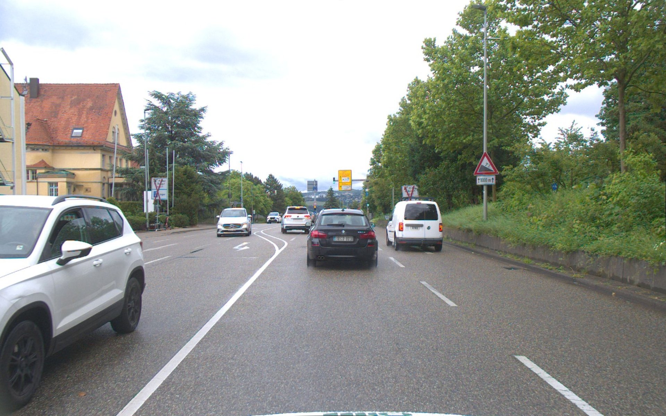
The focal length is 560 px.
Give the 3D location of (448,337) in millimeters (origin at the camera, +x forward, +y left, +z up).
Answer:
(6688, -1314, -1508)

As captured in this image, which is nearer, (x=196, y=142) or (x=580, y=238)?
(x=580, y=238)

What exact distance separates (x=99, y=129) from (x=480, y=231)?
5708 centimetres

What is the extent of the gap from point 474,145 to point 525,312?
2172 centimetres

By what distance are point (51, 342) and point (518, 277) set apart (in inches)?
415

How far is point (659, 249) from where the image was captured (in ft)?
32.9

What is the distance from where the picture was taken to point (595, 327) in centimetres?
740

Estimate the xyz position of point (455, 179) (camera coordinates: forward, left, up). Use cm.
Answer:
(3130, -655, 137)

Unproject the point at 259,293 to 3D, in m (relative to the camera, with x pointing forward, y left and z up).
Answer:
(10.16, 1.43, -1.53)

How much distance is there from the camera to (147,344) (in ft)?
20.7

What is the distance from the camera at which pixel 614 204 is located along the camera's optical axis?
40.1 feet

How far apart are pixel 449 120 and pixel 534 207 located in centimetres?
1052

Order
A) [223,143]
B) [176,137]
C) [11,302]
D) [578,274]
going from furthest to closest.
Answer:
[223,143], [176,137], [578,274], [11,302]

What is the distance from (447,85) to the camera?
25.7 meters

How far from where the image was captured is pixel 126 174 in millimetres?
62063

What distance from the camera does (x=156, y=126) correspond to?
214ft

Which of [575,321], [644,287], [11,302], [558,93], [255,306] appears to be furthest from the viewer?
[558,93]

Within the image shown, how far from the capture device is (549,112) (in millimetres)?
28576

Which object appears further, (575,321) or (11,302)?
(575,321)

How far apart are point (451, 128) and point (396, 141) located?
15092 millimetres

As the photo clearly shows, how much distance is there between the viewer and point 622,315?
8.33m

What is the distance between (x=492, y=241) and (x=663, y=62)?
7790mm

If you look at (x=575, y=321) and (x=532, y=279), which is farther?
(x=532, y=279)
